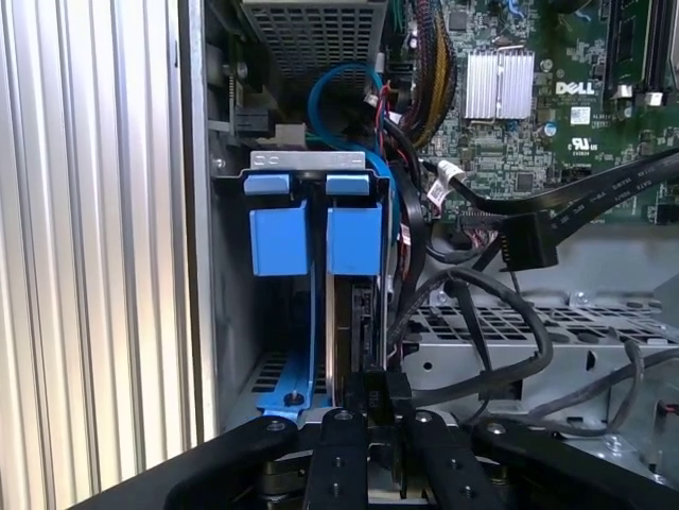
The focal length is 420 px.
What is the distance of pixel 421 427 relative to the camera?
0.372 feet

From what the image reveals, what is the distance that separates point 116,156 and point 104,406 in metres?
0.199

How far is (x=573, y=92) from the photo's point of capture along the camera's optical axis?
28.3 centimetres

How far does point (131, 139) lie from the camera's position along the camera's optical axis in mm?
313

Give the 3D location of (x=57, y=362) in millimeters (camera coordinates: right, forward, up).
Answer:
(-226, 332, -83)

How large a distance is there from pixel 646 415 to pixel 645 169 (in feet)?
0.429

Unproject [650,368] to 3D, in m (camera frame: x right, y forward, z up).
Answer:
(0.148, 0.197, -0.052)

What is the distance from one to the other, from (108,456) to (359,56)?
35.7 centimetres

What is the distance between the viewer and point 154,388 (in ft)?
1.100

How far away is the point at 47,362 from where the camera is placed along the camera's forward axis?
13.09 inches

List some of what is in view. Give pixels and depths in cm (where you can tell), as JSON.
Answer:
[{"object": "blue cable", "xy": [341, 83]}, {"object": "loose black connector", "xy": [527, 239], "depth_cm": 10.4}, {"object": "disk", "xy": [354, 319], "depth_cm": 17.3}, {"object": "grey metal drive cage", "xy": [307, 160], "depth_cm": 16.0}, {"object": "small black wire connector", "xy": [384, 385]}]

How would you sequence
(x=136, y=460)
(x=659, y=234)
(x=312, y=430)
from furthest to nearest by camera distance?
1. (x=136, y=460)
2. (x=659, y=234)
3. (x=312, y=430)

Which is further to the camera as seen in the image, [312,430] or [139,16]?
[139,16]

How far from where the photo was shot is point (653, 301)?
12.38 inches

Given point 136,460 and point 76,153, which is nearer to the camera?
point 76,153

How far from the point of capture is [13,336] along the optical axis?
13.01 inches

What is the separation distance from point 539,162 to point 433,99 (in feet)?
0.378

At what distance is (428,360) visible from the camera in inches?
9.02
